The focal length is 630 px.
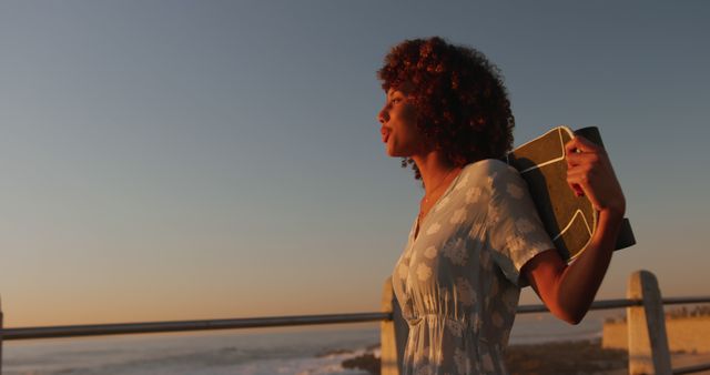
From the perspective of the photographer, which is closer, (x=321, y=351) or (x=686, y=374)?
(x=686, y=374)

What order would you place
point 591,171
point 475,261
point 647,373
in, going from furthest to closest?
point 647,373 > point 475,261 > point 591,171

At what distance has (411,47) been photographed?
1.80 metres

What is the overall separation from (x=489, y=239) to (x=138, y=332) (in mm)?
1654

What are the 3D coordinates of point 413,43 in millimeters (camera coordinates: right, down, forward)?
(168, -415, 1810)

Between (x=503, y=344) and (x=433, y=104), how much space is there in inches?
25.1

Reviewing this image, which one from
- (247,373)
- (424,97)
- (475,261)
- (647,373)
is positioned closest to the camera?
(475,261)

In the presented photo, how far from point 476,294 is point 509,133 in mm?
529

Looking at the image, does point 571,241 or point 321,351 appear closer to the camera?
point 571,241

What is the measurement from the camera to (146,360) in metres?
32.9

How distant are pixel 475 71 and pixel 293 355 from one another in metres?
35.1

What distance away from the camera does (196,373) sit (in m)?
29.2

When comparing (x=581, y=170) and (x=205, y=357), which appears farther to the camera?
(x=205, y=357)

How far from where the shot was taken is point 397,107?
5.72ft

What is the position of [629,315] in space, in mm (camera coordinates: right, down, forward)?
(1874, 875, 4277)

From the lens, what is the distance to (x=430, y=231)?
4.86 ft

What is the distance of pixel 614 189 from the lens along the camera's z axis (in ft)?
3.77

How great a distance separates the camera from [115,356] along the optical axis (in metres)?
35.3

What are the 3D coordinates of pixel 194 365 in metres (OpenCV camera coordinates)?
(-7.96, 8.84, 31.11)

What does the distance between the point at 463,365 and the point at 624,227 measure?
450 mm

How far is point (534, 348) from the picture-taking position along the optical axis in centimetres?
4181

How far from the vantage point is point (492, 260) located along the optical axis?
4.54ft

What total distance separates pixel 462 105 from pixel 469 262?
472mm
